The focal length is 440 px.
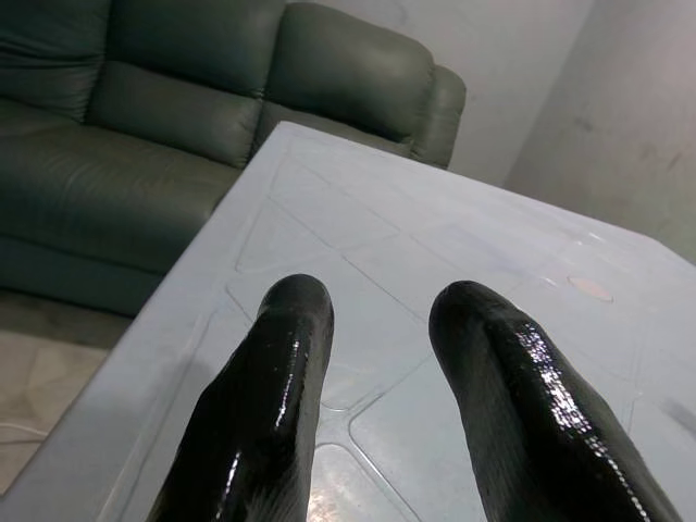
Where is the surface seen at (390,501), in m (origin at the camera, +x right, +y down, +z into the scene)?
(0.013, 0.091, 0.166)

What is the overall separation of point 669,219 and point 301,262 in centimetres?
110.6

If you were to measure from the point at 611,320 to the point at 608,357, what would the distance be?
3.48 inches

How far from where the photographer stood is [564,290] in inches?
17.48

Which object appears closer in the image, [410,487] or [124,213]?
[410,487]

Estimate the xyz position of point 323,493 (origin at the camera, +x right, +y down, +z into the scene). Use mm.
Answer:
(-12, 84, 160)

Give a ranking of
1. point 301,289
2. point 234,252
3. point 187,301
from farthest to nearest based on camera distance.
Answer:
point 234,252 → point 187,301 → point 301,289

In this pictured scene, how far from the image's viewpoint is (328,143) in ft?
2.30

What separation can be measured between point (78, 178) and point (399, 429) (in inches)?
38.59

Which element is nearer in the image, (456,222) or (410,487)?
(410,487)

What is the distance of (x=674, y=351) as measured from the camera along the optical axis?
0.40 metres

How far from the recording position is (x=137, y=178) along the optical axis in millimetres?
999

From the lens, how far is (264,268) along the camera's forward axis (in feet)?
0.95

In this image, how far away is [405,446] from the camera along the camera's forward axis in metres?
0.19

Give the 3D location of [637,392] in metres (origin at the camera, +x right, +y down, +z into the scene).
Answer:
(0.196, 0.091, 0.305)

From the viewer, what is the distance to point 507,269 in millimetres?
444

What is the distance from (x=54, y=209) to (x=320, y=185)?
719 mm

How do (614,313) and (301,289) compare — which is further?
(614,313)

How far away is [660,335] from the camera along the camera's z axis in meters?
0.42

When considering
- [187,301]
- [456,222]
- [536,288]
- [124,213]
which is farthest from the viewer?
[124,213]

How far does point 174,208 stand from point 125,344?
0.84m

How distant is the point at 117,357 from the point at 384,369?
0.13 m

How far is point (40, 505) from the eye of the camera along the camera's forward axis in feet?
0.42
